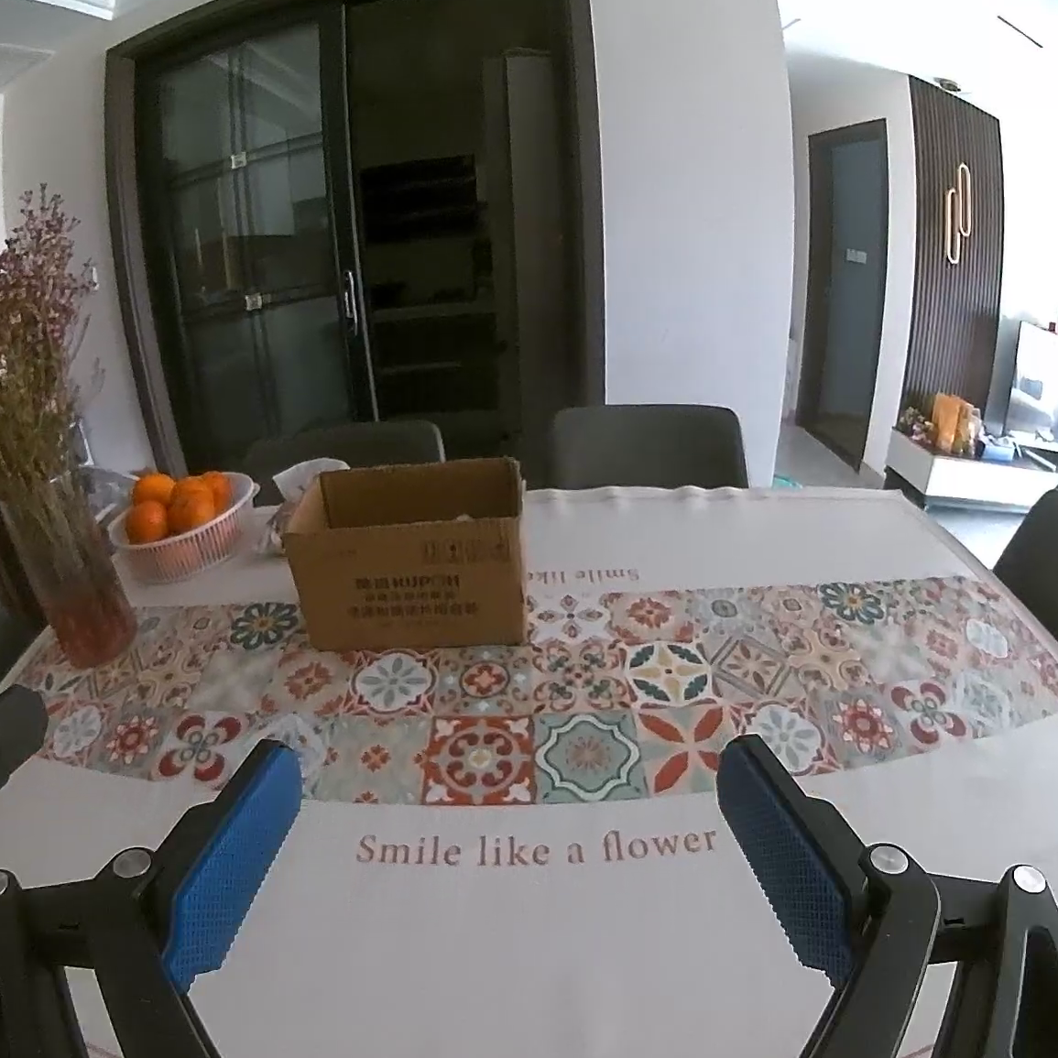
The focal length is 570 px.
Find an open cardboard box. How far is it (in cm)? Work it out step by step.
Position in the image: (411, 556)
Edges: (288, 563), (522, 550)
Apparent span = sqrt((522 - 288)^2 + (563 - 550)^2) = 234 px
True span: about 23.1 cm
Depth = focal length * true span / apparent span = 570 * 23.1 / 234 = 56.3 cm
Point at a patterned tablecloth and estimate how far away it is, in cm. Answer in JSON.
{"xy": [517, 744], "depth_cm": 48.3}
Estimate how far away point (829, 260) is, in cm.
291.9
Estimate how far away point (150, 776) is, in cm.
44.8
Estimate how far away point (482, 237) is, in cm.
159.4
